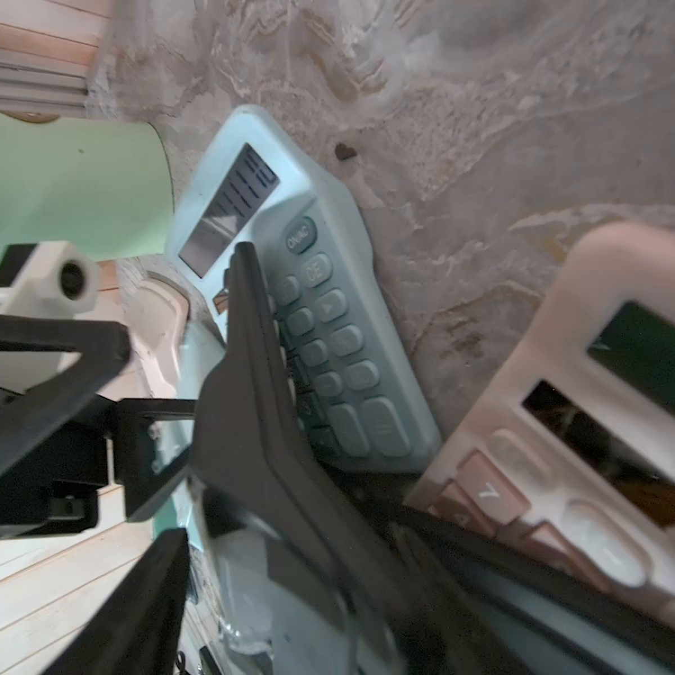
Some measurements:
- Determine if the blue calculator is positioned left of the end effector. Answer yes or no.
- yes
- Tell me the along-axis distance from the gripper's tips to the light teal storage box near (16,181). Reply in plain English.
- Measured along the approach axis, the fingertips are short of the light teal storage box by 0.199 meters.
- Side of the light teal storage box with respect to the end effector: left or right? Reply in plain English.
- In this image, the light teal storage box sits on the gripper's left.
- How far forward until the jaws are level with the blue calculator? Reply in plain English.
- In the pointing direction, the distance still to close between the jaws and the blue calculator is 0.099 meters.
